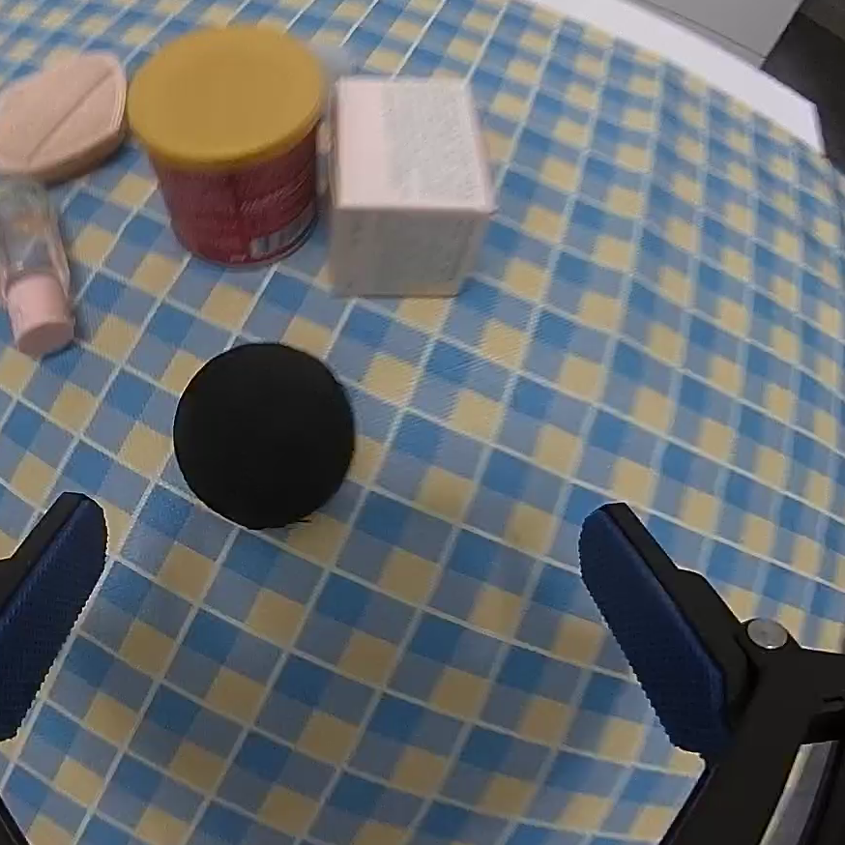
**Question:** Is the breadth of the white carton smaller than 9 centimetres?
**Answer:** Yes

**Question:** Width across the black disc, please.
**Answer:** That'd be about 5.3 centimetres.

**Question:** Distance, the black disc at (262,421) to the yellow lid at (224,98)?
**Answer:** approx 9.2 centimetres

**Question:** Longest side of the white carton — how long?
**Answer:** Estimated 6.8 centimetres.

